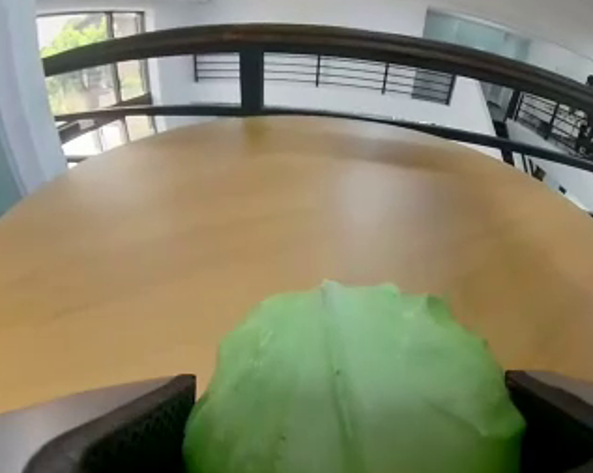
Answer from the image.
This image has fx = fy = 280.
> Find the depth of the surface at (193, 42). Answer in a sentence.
The z-distance from the camera to the surface at (193, 42) is 0.694 m.
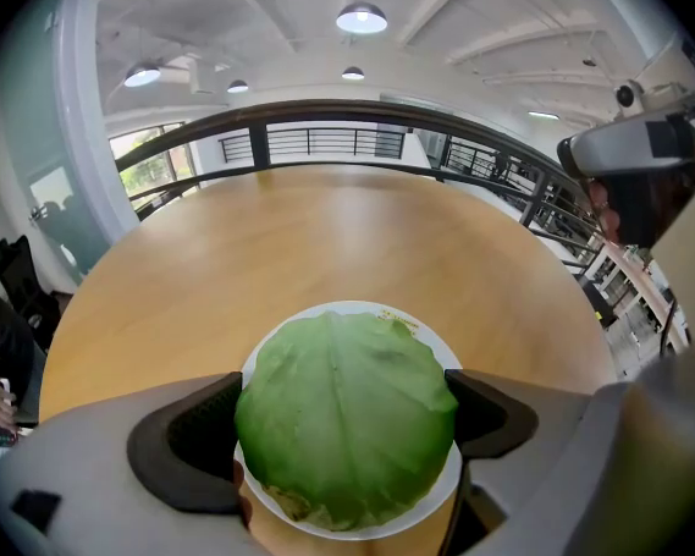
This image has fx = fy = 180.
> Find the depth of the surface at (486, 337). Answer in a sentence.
The z-distance from the camera to the surface at (486, 337) is 0.138 m.
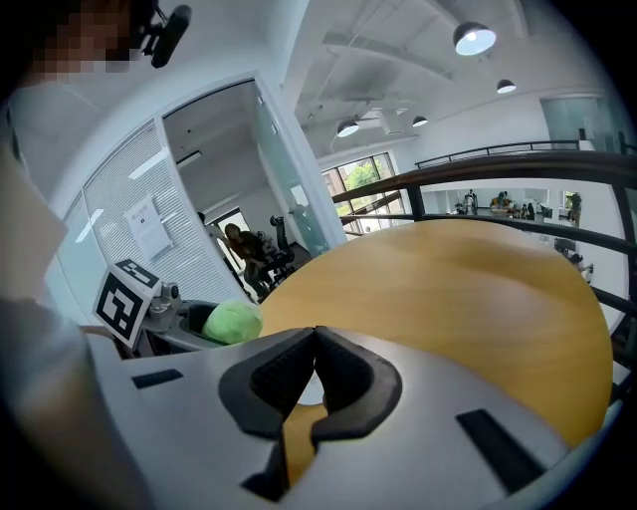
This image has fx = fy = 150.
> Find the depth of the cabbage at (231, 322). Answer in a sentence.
The z-distance from the camera to the cabbage at (231, 322) is 0.161 m.
